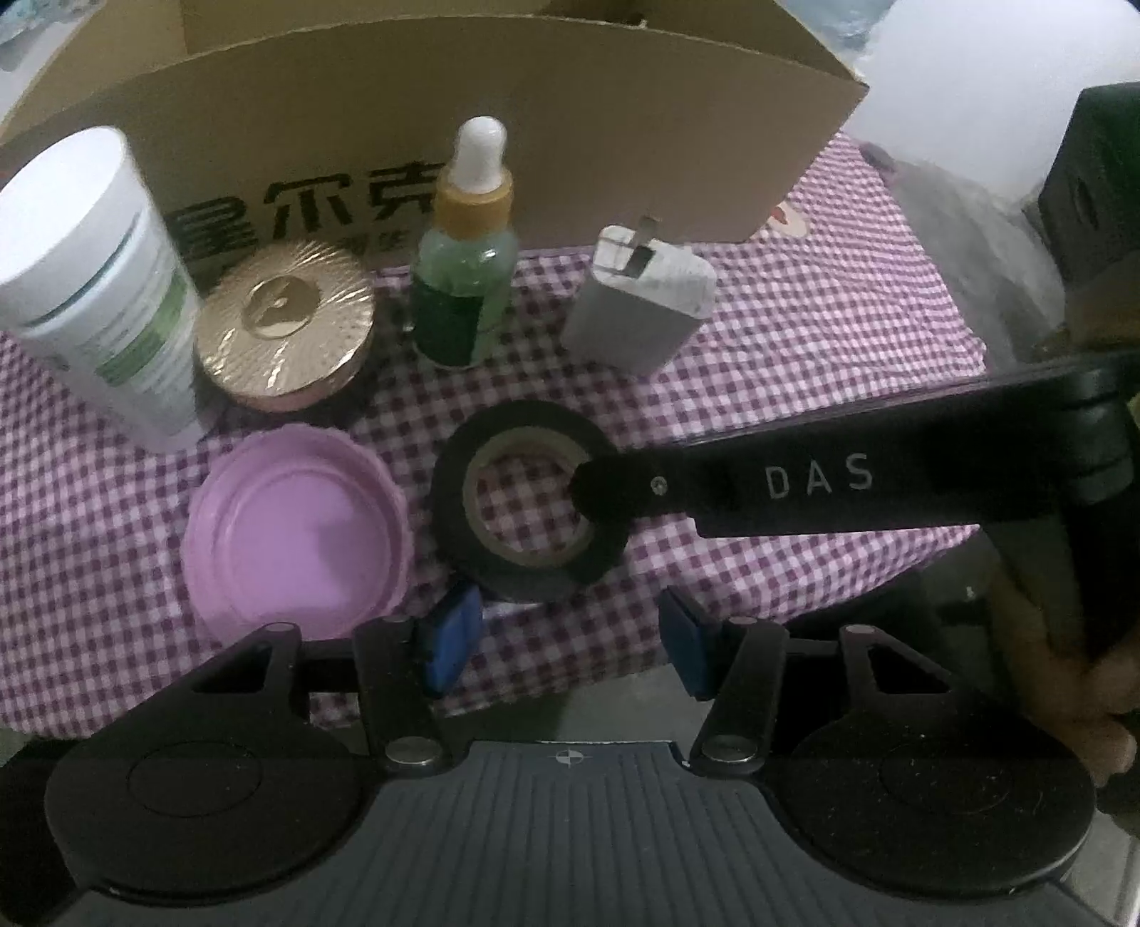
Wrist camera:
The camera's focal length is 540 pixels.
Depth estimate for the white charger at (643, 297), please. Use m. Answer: 0.161 m
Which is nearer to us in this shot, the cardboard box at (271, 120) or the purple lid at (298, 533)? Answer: the cardboard box
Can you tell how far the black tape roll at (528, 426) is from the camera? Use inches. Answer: 6.8 in
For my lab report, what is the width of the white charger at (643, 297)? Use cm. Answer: 4.0 cm
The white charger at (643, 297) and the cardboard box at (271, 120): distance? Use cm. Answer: 12.5 cm
